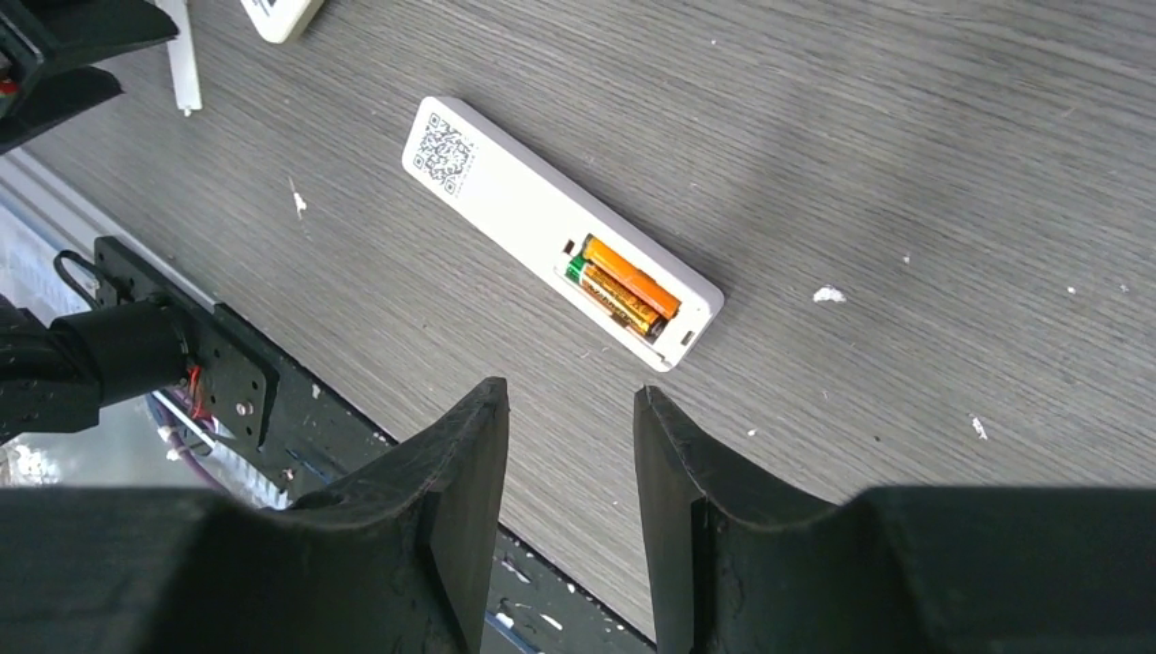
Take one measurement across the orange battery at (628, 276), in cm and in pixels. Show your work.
Real size ≈ 4.4 cm
Edge pixels: (585, 244), (676, 311)
Size in pixels = √((676 − 585)² + (311 − 244)²) = 113 px
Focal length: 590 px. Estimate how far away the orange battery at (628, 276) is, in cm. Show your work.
Depth = focal length × real size / size in pixels = 590 × 4.4 / 113 = 23.0 cm
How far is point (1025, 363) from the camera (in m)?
0.18
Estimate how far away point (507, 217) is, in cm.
24.0
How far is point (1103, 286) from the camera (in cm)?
17.1
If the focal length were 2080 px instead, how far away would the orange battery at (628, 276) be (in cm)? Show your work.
Depth = focal length × real size / size in pixels = 2080 × 4.4 / 113 = 81.0 cm
